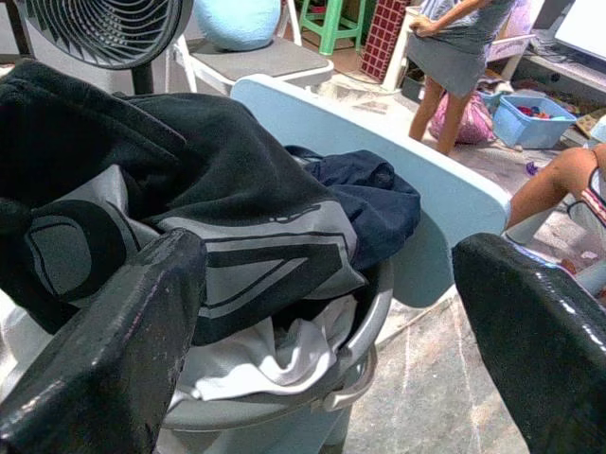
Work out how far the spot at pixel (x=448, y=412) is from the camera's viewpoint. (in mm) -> about 888 millimetres
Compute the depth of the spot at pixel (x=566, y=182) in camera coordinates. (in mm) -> about 1006 millimetres
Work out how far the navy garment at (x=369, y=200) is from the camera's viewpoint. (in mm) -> about 363 millimetres
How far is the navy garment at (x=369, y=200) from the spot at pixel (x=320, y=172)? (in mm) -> about 72 millimetres
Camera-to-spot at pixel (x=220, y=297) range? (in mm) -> about 234 millimetres
